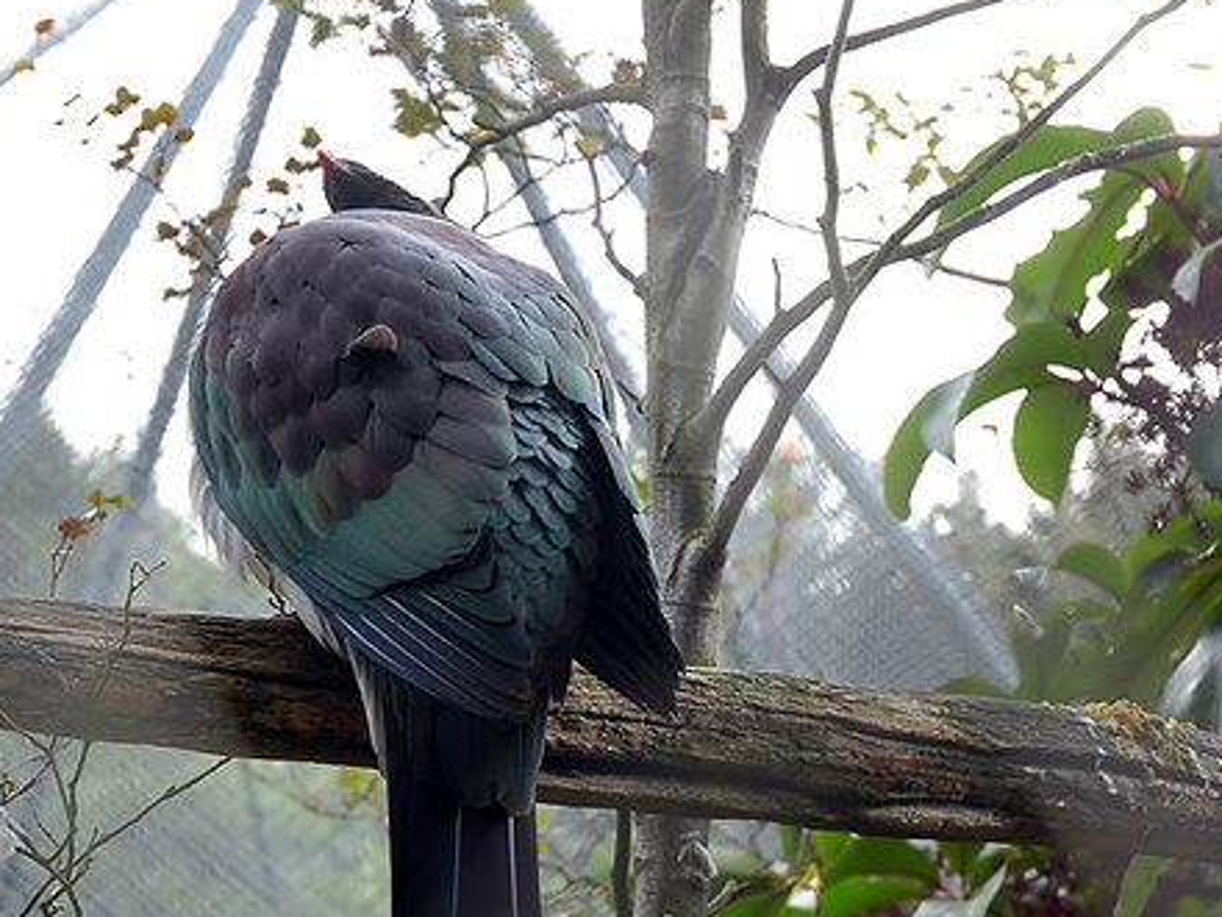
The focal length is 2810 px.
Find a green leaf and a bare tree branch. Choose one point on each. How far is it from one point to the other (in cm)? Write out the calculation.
Green leaf: at (1092, 232), depth ≈ 144.7 cm
Bare tree branch: at (942, 201), depth ≈ 116.4 cm
Gap in the image plane ≈ 13.7 cm
Depth gap = 144.7 − 116.4 = 28.3 cm
Straight-line distance = √(gap in the image plane² + depth gap²) = √(13.7² + 28.3²) = 31.4 cm
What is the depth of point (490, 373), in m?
1.227
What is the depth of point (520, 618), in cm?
115.7
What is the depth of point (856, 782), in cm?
121.6
